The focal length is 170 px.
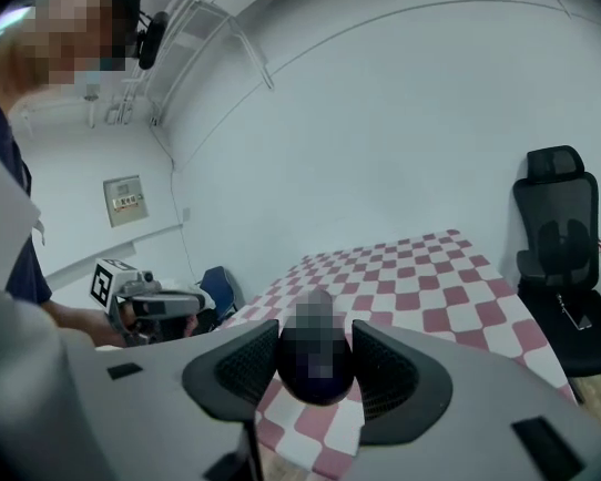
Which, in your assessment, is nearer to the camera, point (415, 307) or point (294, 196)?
point (415, 307)

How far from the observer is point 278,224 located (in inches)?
50.15

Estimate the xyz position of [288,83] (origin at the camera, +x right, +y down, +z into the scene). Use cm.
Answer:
(-10.1, -105.1, 87.9)

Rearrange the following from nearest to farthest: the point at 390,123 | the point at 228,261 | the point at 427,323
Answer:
the point at 427,323 < the point at 390,123 < the point at 228,261

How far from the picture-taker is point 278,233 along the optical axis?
1.303 meters

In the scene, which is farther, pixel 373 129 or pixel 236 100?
pixel 236 100

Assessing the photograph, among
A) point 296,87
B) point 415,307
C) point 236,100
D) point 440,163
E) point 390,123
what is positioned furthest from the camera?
point 236,100

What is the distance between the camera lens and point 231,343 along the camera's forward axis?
0.074 meters

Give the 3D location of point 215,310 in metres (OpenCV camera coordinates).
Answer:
(-0.872, 0.713, 1.561)

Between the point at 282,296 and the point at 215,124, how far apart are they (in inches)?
62.81

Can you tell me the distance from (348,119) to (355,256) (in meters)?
0.793

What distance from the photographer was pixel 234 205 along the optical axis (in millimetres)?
1460

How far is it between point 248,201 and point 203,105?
3.842ft

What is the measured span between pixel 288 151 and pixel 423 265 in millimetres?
1019

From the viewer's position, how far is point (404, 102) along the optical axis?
0.625 meters

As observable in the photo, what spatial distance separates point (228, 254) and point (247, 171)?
912mm

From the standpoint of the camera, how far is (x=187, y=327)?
0.239 metres

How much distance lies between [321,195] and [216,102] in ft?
4.462

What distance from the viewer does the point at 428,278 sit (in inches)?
18.17

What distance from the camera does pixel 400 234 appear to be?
86.6cm

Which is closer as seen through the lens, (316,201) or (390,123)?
(390,123)

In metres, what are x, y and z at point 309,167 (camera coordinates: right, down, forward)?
(0.055, -0.462, 1.009)

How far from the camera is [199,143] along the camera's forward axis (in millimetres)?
1481
